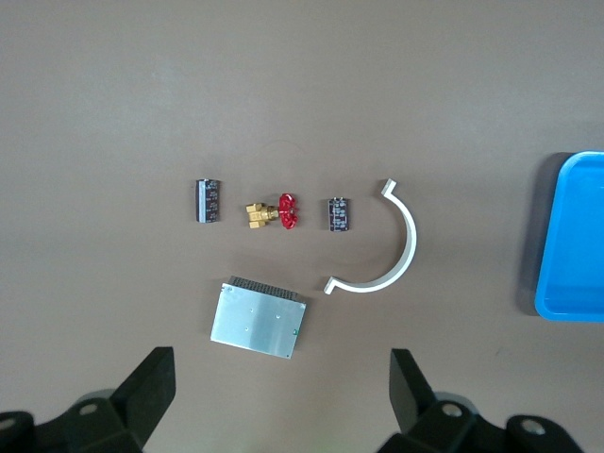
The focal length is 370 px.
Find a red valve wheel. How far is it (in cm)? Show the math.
Location: (288, 209)
Edges: (288, 193), (288, 228)
Size in the image = 228 - 193 = 35 px
True size ≈ 5.0 cm
Distance from the camera = focal length · true size / size in the image = 370 · 5.0 / 35 = 52.9 cm
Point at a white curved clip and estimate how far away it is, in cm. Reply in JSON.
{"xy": [397, 271], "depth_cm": 56.2}
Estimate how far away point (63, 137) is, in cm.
53.6
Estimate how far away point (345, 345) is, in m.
0.614
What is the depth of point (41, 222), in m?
0.564
